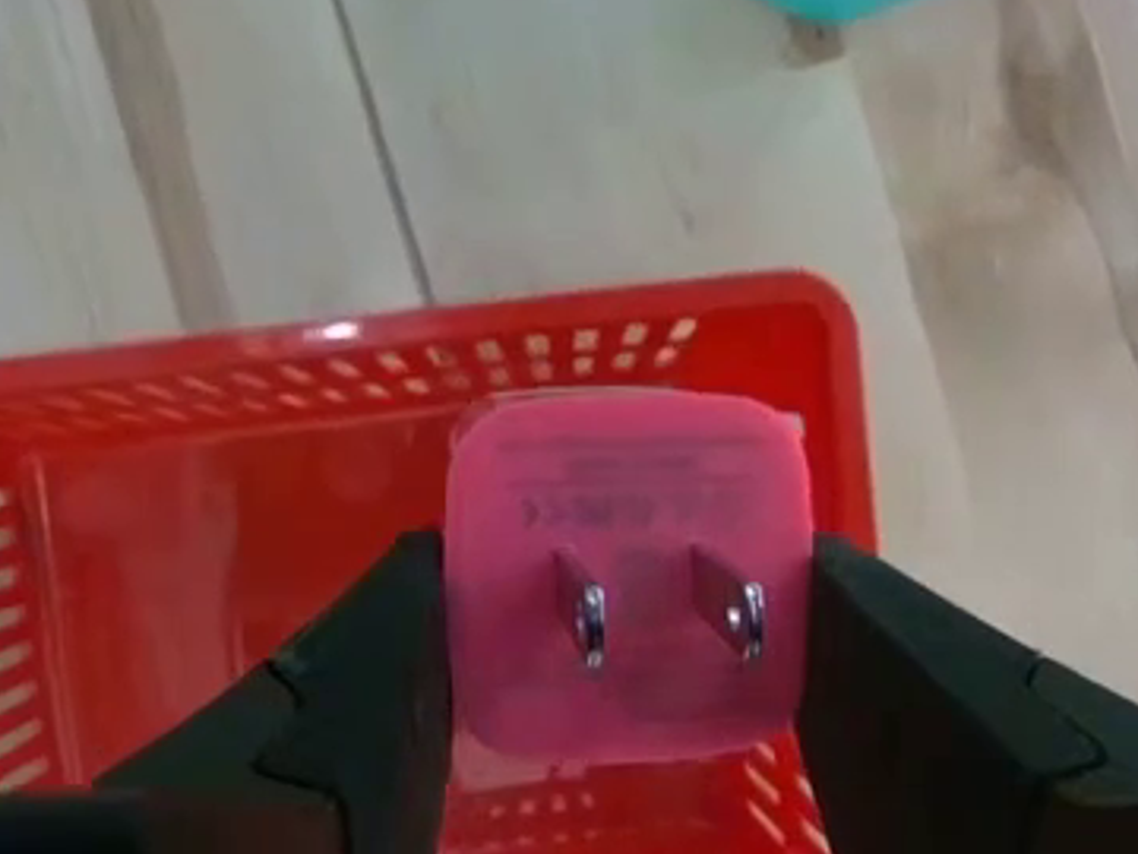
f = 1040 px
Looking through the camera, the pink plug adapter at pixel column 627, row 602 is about 0.095 m away.
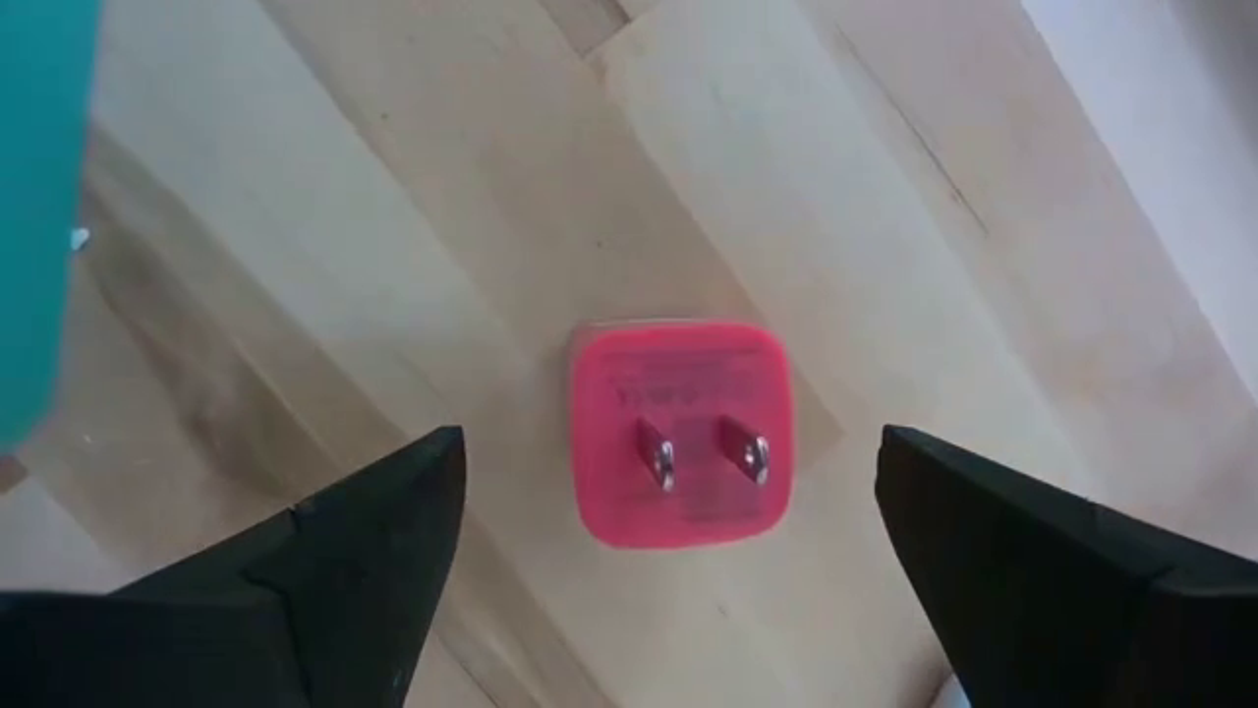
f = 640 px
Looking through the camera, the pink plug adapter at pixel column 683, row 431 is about 0.097 m away.
